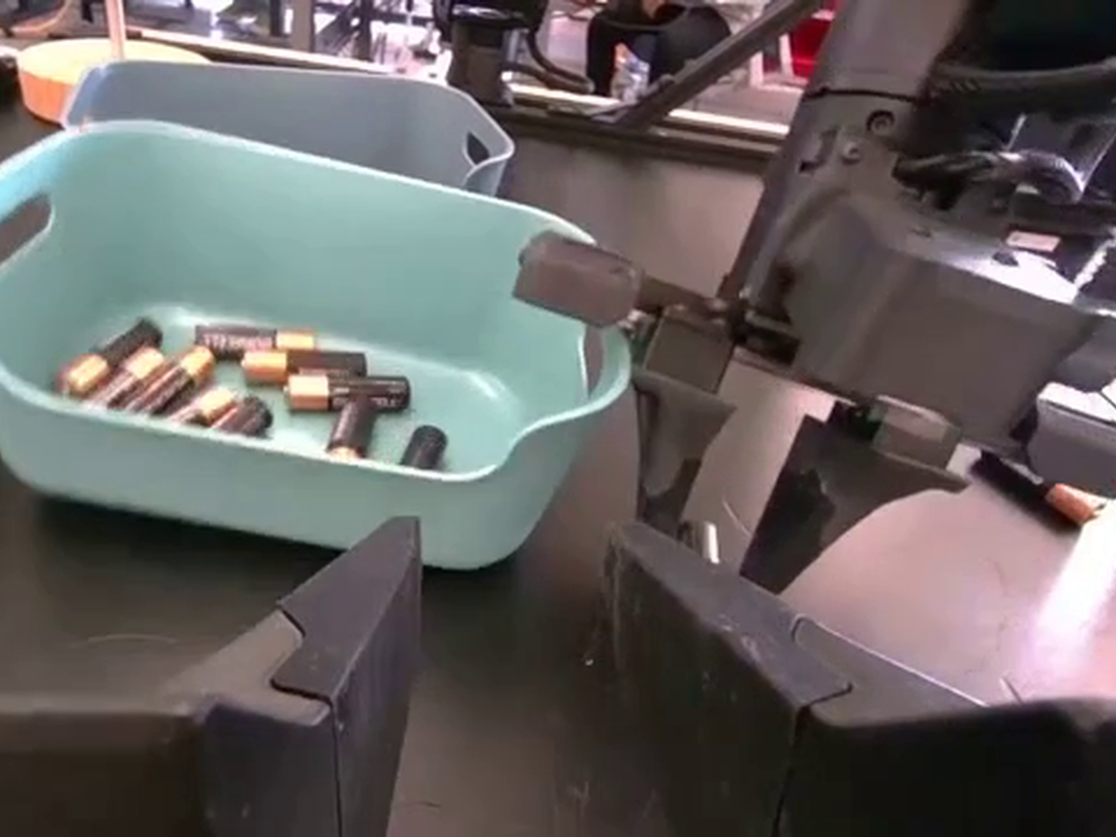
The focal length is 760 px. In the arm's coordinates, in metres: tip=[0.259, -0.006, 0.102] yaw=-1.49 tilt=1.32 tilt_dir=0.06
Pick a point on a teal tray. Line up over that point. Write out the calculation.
Teal tray: at (212, 229)
Spot straight below the gripper: below the image
Error right in the image ~ -0.114 m
Error up in the image ~ 0.251 m
Image right, in the arm's axes = (cos(yaw), sin(yaw)) = (cos(-1.49), sin(-1.49)) = (0.081, -0.997)
Image up, in the arm's axes = (-sin(yaw), cos(yaw)) = (0.997, 0.081)
Move = error right * image right + error up * image up = -0.114 * (0.081, -0.997) + 0.251 * (0.997, 0.081) = (0.241, 0.134) m
Target = tip + move = (0.259, -0.006) + (0.241, 0.134) = (0.500, 0.128) m
Distance to move = sqrt(0.241**2 + 0.134**2) = 0.276 m
Lined up before the move (within 0.02 m)? 0.276 >= 0.02, so no
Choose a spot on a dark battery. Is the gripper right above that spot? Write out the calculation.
Dark battery: at (319, 394)
Spot straight below the gripper: below the image
Error right in the image ~ -0.058 m
Error up in the image ~ 0.194 m
Image right, in the arm's axes = (cos(yaw), sin(yaw)) = (cos(-1.49), sin(-1.49)) = (0.081, -0.997)
Image up, in the arm's axes = (-sin(yaw), cos(yaw)) = (0.997, 0.081)
Move = error right * image right + error up * image up = -0.058 * (0.081, -0.997) + 0.194 * (0.997, 0.081) = (0.189, 0.074) m
Target = tip + move = (0.259, -0.006) + (0.189, 0.074) = (0.448, 0.068) m
Distance to move = sqrt(0.189**2 + 0.074**2) = 0.203 m
Lined up (within 0.02 m)? 0.203 >= 0.02, so no
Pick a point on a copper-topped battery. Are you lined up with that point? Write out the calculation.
Copper-topped battery: at (87, 370)
Spot straight below the gripper: below the image
Error right in the image ~ -0.152 m
Error up in the image ~ 0.190 m
Image right, in the arm's axes = (cos(yaw), sin(yaw)) = (cos(-1.49), sin(-1.49)) = (0.081, -0.997)
Image up, in the arm's axes = (-sin(yaw), cos(yaw)) = (0.997, 0.081)
Move = error right * image right + error up * image up = -0.152 * (0.081, -0.997) + 0.190 * (0.997, 0.081) = (0.177, 0.167) m
Target = tip + move = (0.259, -0.006) + (0.177, 0.167) = (0.436, 0.161) m
Distance to move = sqrt(0.177**2 + 0.167**2) = 0.243 m
Lined up (within 0.02 m)? 0.243 >= 0.02, so no
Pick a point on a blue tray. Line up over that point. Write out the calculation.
Blue tray: at (387, 124)
Spot straight below the gripper: below the image
Error right in the image ~ -0.050 m
Error up in the image ~ 0.439 m
Image right, in the arm's axes = (cos(yaw), sin(yaw)) = (cos(-1.49), sin(-1.49)) = (0.081, -0.997)
Image up, in the arm's axes = (-sin(yaw), cos(yaw)) = (0.997, 0.081)
Move = error right * image right + error up * image up = -0.050 * (0.081, -0.997) + 0.439 * (0.997, 0.081) = (0.434, 0.085) m
Target = tip + move = (0.259, -0.006) + (0.434, 0.085) = (0.693, 0.079) m
Distance to move = sqrt(0.434**2 + 0.085**2) = 0.442 m
Lined up before the move (within 0.02 m)? 0.442 >= 0.02, so no
